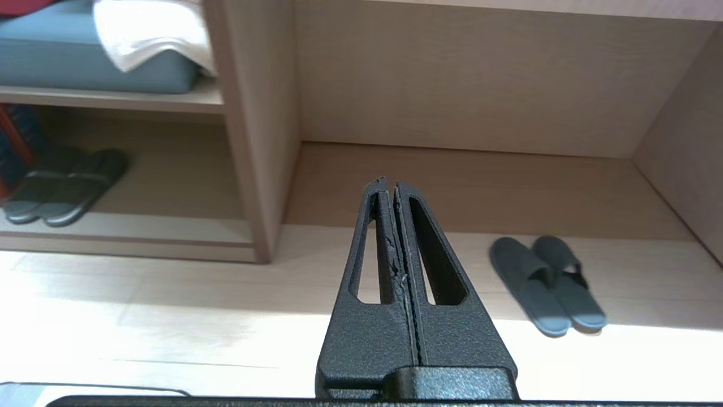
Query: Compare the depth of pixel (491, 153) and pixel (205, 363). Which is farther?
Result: It would be pixel (491, 153).
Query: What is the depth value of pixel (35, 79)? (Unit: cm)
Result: Roughly 60.8 centimetres from the viewpoint.
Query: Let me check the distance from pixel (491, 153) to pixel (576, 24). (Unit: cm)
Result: Just about 44.1 centimetres.
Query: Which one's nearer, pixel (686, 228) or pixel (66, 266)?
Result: The closer one is pixel (66, 266).
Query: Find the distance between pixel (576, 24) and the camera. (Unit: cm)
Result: About 99.8 centimetres.
